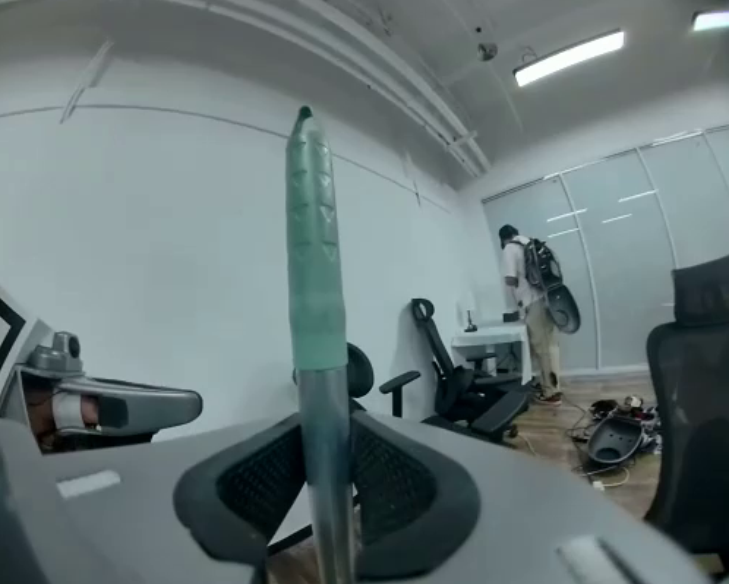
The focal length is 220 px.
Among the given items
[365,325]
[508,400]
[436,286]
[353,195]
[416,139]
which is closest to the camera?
[508,400]

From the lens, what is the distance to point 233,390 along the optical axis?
69.2 cm

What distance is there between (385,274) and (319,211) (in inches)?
54.39

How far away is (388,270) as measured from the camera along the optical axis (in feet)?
4.903

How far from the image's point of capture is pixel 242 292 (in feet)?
2.626

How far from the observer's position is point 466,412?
3.897 ft

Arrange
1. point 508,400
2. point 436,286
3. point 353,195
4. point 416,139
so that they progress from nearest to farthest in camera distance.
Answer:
point 508,400
point 353,195
point 436,286
point 416,139

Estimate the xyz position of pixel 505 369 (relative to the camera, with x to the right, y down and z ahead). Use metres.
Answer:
(1.266, 0.661, 1.756)

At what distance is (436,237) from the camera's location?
216.9 cm

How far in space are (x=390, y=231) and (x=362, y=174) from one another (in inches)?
18.39

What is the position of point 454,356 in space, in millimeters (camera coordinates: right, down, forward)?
(836, 579, 1940)

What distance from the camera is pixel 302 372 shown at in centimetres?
8.6

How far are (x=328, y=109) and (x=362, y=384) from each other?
6.377 feet

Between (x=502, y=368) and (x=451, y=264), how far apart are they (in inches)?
44.42

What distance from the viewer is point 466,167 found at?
260.4 cm

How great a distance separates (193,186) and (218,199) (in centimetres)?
12.1

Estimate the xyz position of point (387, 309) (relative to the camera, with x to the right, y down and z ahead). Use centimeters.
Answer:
(14.5, 11.0, 140.1)

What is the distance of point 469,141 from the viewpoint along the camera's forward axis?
6.861 feet

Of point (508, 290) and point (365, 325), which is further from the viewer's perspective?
point (508, 290)

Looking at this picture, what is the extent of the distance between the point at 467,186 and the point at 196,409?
3.593 m

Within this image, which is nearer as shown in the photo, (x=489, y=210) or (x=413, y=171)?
(x=413, y=171)

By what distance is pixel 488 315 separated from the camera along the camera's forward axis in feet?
9.132
